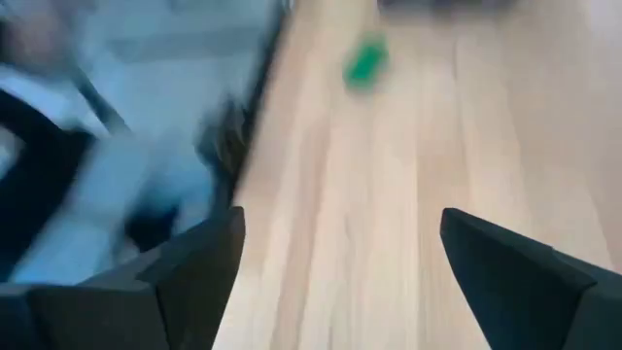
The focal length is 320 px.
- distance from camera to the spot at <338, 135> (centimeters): 38.3
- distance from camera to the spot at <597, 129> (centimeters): 31.3
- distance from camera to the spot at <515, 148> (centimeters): 32.2
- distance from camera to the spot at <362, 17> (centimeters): 51.3
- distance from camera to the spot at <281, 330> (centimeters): 26.8
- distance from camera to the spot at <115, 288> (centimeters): 5.6
